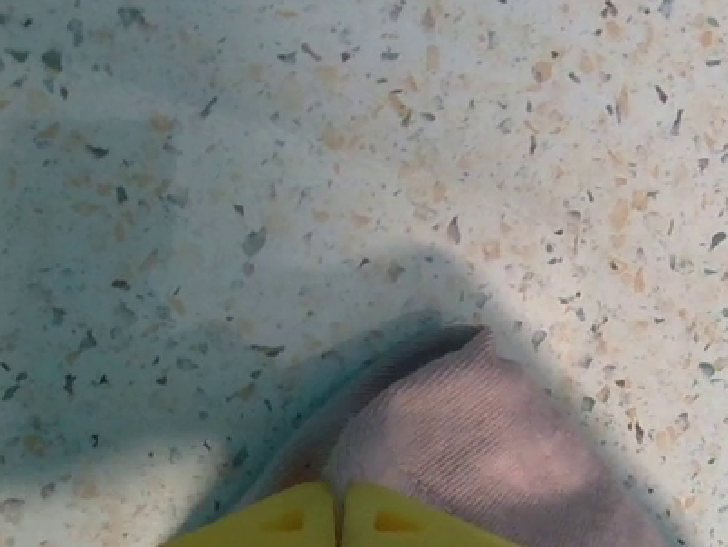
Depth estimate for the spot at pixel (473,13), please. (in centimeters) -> 11.4 centimeters
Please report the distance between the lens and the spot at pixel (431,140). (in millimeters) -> 114 millimeters
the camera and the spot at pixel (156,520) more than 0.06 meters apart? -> Yes
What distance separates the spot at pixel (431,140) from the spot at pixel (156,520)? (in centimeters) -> 7.2 centimeters
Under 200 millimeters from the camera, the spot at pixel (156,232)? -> Yes
